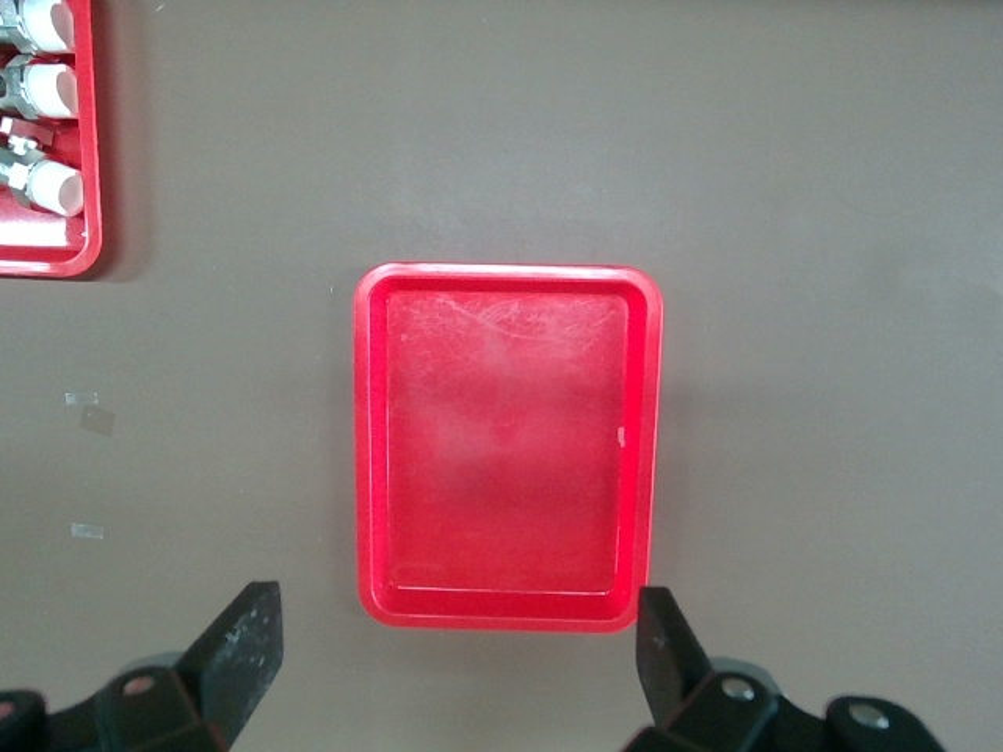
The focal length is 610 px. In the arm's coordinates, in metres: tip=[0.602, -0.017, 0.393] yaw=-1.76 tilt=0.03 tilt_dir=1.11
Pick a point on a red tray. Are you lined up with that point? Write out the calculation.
Red tray: at (506, 379)
Going straight down, the gripper lands at: (503, 396)
Gap right in the image ~ 0.004 m
Gap up in the image ~ 0.016 m
Image right, in the arm's axes = (cos(yaw), sin(yaw)) = (cos(-1.76), sin(-1.76)) = (-0.188, -0.982)
Image up, in the arm's axes = (-sin(yaw), cos(yaw)) = (0.982, -0.188)
Move = gap right * image right + gap up * image up = 0.004 * (-0.188, -0.982) + 0.016 * (0.982, -0.188) = (0.015, -0.007) m
Target = tip + move = (0.602, -0.017) + (0.015, -0.007) = (0.617, -0.024) m
Length of the move = sqrt(0.015**2 + (-0.007)**2) = 0.017 m
Lined up (within 0.02 m)? 0.017 < 0.02, so yes
